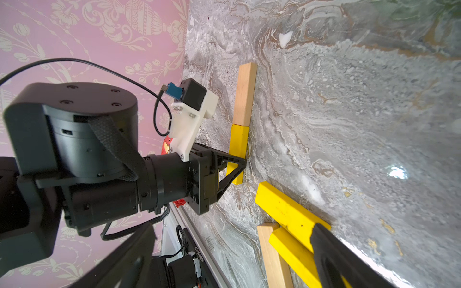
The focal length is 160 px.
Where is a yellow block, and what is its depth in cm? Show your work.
Position in the image: (293, 217)
Edges: (280, 225), (297, 203)
Size in pixels = √((297 - 280)² + (225 - 203)²) = 28 px
Real size ≈ 3.3 cm
Depth = focal length · real size / size in pixels = 160 · 3.3 / 28 = 18.9 cm
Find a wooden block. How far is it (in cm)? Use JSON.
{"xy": [247, 69], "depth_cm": 24.7}
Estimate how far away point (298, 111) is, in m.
0.194
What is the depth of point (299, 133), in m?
0.193
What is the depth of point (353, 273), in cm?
6.3
